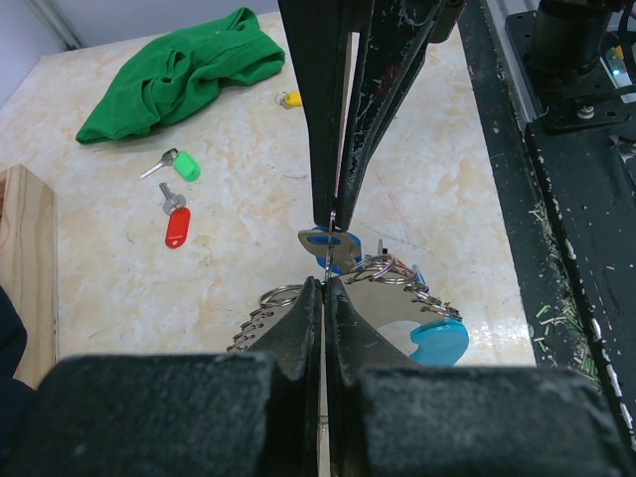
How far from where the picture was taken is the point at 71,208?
17.53 inches

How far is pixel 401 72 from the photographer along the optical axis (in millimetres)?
104

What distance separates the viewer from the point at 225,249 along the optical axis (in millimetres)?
366

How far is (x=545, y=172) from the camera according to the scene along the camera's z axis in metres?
0.338

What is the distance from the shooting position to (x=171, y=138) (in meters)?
0.478

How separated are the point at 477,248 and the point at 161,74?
0.420 m

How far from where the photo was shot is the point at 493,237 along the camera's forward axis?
31.7 centimetres

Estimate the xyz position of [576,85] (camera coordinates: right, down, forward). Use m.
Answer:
(0.241, -0.145, 0.364)

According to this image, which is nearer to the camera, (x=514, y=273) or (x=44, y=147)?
(x=514, y=273)

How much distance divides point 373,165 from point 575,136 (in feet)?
0.606

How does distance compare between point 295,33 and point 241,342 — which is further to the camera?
point 241,342

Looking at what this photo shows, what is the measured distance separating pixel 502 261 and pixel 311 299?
0.765 feet

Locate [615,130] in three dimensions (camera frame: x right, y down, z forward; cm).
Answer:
(25.9, -9.6, 34.0)

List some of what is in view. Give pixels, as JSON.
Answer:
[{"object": "light-blue band", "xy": [438, 342]}]

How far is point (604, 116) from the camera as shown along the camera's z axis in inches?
13.63

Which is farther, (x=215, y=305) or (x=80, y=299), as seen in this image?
(x=80, y=299)

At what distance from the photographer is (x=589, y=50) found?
36.1cm

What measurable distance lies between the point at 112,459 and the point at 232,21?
62.9 cm
